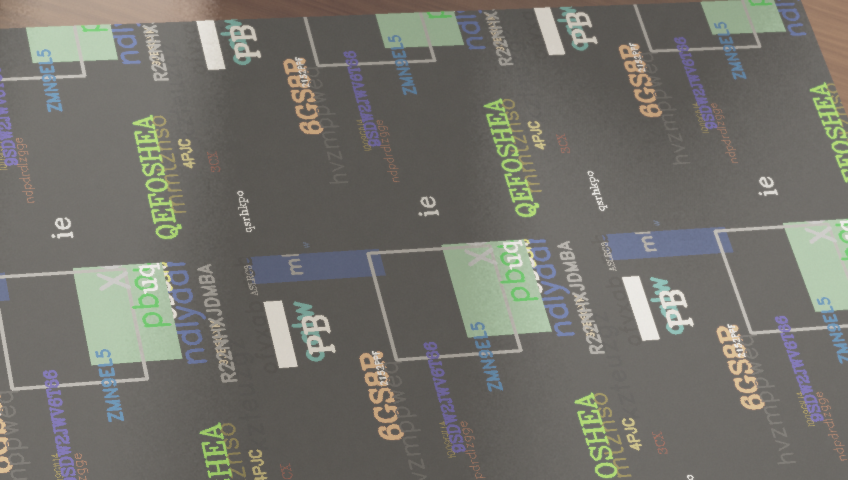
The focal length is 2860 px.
Input: Give the 3D distance separating the surface at (596, 235) and the surface at (667, 156). In centimeters, please. Reply in plain English.
Output: Approximately 3.6 centimeters.
Input: Between the surface at (767, 208) and the surface at (481, 418), what's the distance, in centimeters? Reply in plain English.
Output: About 10.9 centimeters.
Input: Check whether the distance from the camera to the surface at (481, 418) exceeds 40 centimeters. True or false?
Output: True.
Input: Estimate the distance that separates the surface at (325, 166) and the surface at (466, 136). In centimeters, please. Reply in plain English.
Output: My estimate is 4.0 centimeters.
Input: How far away does the surface at (596, 235) sit from the point where this was shot, in centimeters? Reply in plain English.
Output: Close to 72.8 centimeters.
Input: i need the depth for the surface at (767, 208)
In centimeters, please. Reply in plain English.
Output: Somewhere near 74.5 centimeters.
